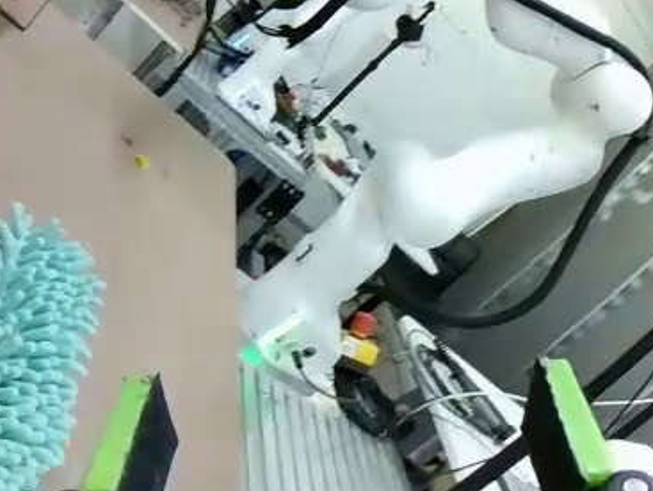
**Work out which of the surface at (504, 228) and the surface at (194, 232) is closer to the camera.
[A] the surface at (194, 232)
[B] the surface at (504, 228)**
A

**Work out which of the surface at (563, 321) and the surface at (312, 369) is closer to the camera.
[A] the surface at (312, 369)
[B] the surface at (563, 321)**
A

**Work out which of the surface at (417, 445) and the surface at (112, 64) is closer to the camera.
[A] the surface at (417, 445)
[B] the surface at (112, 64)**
B

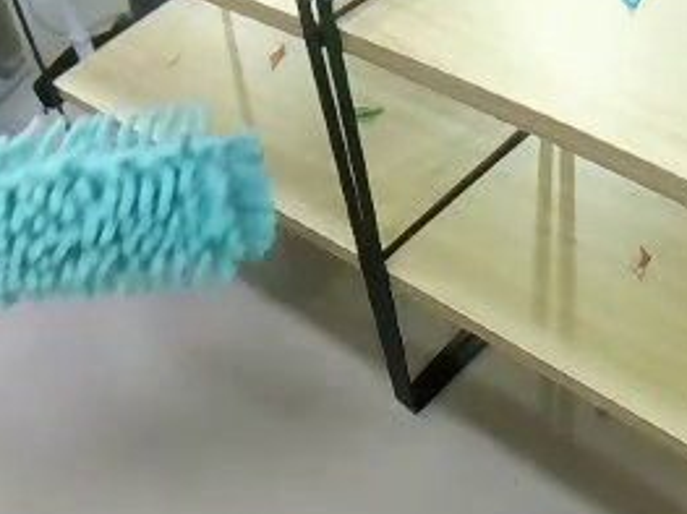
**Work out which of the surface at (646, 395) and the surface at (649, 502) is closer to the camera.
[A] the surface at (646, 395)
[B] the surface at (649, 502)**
A

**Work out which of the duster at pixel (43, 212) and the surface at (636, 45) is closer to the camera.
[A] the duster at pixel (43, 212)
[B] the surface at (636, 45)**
B

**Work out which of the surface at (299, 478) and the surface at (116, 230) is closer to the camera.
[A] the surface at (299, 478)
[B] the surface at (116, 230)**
B

